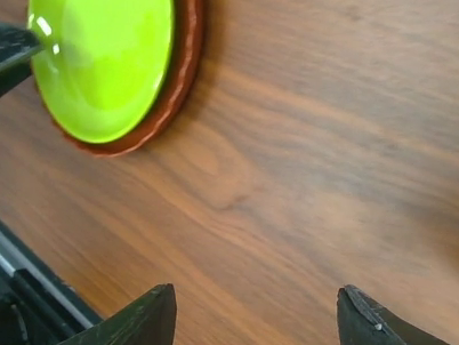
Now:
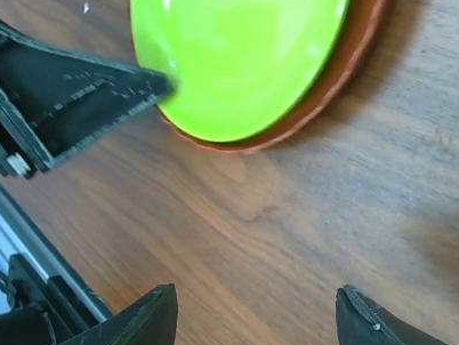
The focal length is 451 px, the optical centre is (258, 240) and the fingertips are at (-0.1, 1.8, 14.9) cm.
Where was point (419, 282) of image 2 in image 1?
[373, 257]
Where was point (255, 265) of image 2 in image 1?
[227, 249]
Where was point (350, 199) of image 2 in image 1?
[313, 188]
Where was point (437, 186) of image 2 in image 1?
[386, 176]
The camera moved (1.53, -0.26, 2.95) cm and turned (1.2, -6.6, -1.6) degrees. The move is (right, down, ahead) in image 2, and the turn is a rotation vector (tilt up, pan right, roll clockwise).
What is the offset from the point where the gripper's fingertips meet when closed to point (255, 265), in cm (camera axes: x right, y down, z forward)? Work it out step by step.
In image 1: (227, 249)
Lens distortion: small
Corrected for the turn = (227, 249) rotated by (-1.2, 6.6, 1.6) degrees = (279, 258)
Disparity in x = 279 - 255 = 24 px
Pixels from centre = 279 - 258 = 21 px
Depth = (focal length * move right - pixels from centre * move ahead) / disparity = (451 * 1.53 - 21 * 2.95) / 24 = (690.03 - 61.95) / 24 = 628.08 / 24 = 26.2 cm
Right of the camera = (x - centre x) * depth / focal length = (255 - 258) * 26.2 / 451 = -0.2 cm
Down from the camera = (y - centre y) * depth / focal length = (265 - 240) * 26.2 / 451 = 1.5 cm
From the fingertips = (right, down, depth) - fingertips = (-0.2, 1.5, 26.2) - (-0.1, 1.8, 14.9) = (-0.1, -0.3, 11.3) cm
Is that point where the fingertips would close? no
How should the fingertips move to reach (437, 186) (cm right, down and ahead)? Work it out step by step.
In image 1: (386, 176)
Lens distortion: small
Corrected for the turn = (386, 176) rotated by (-1.2, 6.6, 1.6) degrees = (446, 188)
Disparity in x = 446 - 437 = 9 px, too small to triangulate
Depth by eye ~ 18.5 cm
Right of the camera = (x - centre x) * depth / focal length = (437 - 258) * 18.5 / 451 = 7.3 cm
Down from the camera = (y - centre y) * depth / focal length = (186 - 240) * 18.5 / 451 = -2.2 cm
From the fingertips = (right, down, depth) - fingertips = (7.3, -2.2, 18.5) - (-0.1, 1.8, 14.9) = (7.4, -4.0, 3.6) cm
Is that point where the fingertips would close? no
